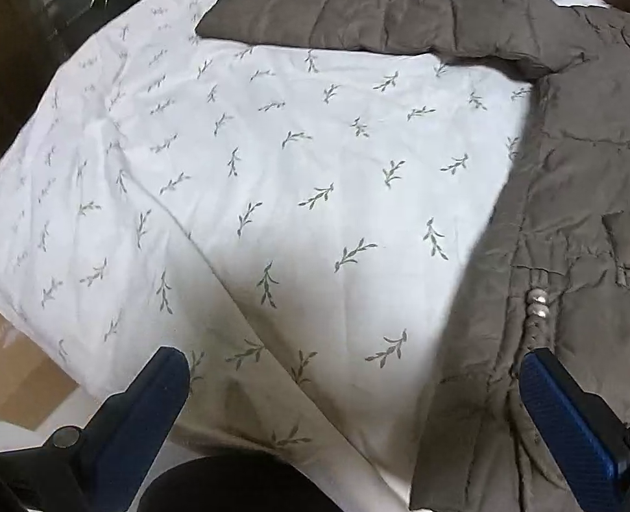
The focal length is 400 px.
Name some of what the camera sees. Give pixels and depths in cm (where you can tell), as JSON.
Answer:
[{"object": "cardboard box", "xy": [13, 378]}, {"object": "leaf-print quilt", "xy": [227, 164], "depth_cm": 28.7}]

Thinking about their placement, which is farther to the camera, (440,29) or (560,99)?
(440,29)

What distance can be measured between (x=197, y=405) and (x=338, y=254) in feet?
0.388

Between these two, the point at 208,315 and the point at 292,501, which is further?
the point at 208,315

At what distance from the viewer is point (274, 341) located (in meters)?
0.211

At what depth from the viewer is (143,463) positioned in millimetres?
79

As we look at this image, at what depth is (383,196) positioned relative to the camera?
0.249m

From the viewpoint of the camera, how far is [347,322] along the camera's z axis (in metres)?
0.210

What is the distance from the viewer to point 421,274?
22.0 centimetres

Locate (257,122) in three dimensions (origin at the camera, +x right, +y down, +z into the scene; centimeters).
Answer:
(-4.7, -10.6, 30.6)

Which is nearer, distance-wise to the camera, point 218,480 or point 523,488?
point 523,488

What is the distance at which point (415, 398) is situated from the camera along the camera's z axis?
18.6 centimetres

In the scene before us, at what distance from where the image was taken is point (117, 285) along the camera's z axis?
0.248 meters

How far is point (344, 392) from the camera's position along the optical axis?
193mm

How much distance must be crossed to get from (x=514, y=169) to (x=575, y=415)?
0.725ft

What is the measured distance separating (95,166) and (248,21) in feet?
0.738

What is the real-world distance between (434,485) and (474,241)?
5.71 inches

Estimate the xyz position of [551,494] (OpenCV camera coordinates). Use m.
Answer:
(0.094, 0.102, 0.123)
